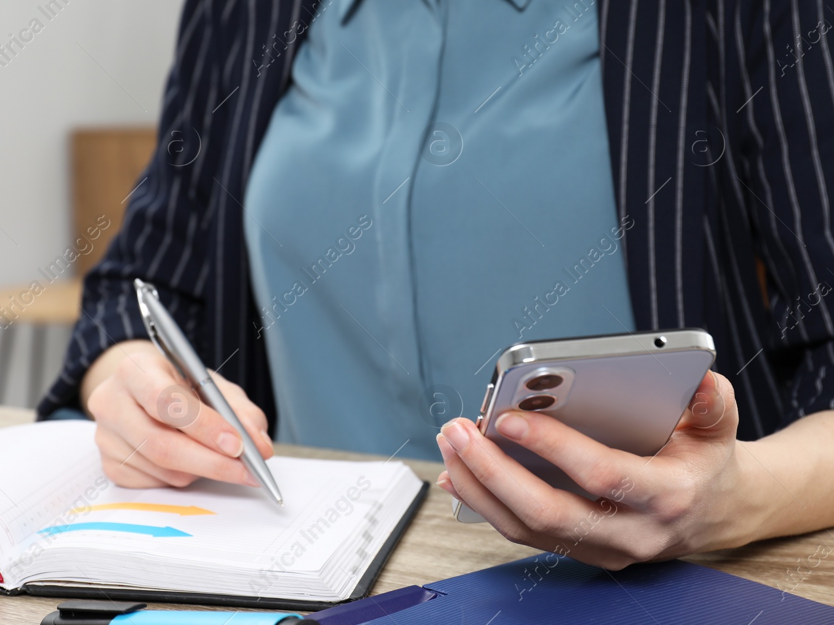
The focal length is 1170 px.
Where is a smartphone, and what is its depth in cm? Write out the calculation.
Pixel: (597, 392)
Edges: (477, 427), (715, 356)
Apparent size = √((715 - 477)² + (427 - 356)²) = 248 px
Actual size ≈ 8.7 cm
Distance = focal length · actual size / apparent size = 1170 · 8.7 / 248 = 41.0 cm
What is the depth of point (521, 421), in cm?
41.7
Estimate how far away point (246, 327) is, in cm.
76.6
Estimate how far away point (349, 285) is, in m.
0.698
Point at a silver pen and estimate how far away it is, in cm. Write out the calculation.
Pixel: (200, 378)
Edges: (135, 280), (284, 504)
Apparent size = √((284 - 135)² + (504 - 280)²) = 269 px
Actual size ≈ 12.3 cm
Distance = focal length · actual size / apparent size = 1170 · 12.3 / 269 = 53.5 cm
